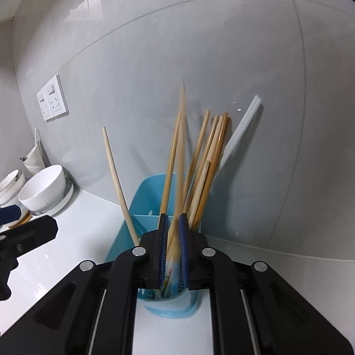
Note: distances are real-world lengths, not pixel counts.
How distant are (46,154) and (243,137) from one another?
638 millimetres

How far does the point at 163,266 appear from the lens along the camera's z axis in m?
0.07

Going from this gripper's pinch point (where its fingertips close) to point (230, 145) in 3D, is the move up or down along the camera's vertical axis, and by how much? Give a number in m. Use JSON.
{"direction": "up", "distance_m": 0.066}

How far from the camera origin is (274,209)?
0.607 ft

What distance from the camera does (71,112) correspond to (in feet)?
0.87

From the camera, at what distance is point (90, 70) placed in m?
0.19

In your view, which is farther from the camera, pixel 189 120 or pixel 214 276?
pixel 189 120

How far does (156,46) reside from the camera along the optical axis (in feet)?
0.44

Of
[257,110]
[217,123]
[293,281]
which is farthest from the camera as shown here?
[293,281]

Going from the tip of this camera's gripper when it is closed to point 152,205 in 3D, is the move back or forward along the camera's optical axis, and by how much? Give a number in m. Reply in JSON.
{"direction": "forward", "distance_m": 0.100}

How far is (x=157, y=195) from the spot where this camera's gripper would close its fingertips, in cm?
11.0

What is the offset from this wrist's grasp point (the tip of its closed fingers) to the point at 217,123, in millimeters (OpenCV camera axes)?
(40, -89, 25)

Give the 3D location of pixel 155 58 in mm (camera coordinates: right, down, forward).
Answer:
(-23, -127, 144)

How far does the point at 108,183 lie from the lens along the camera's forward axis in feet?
1.12

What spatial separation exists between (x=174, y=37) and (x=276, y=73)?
10.1 centimetres

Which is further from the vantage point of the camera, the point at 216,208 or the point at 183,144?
the point at 216,208

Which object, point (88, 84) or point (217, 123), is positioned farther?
point (88, 84)

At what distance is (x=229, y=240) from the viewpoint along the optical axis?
0.26 m

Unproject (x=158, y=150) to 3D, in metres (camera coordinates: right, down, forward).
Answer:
(-0.024, -0.035, 0.221)

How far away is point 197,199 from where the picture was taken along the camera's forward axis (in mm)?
147

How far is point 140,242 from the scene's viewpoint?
0.09 meters

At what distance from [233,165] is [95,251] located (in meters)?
0.29

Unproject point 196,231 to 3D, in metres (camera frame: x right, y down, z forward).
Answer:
(0.011, 0.034, 0.100)

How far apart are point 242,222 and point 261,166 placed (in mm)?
99

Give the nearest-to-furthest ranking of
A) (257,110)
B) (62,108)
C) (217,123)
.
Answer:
1. (257,110)
2. (217,123)
3. (62,108)

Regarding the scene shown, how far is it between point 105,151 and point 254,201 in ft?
0.83

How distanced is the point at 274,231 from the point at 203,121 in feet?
0.59
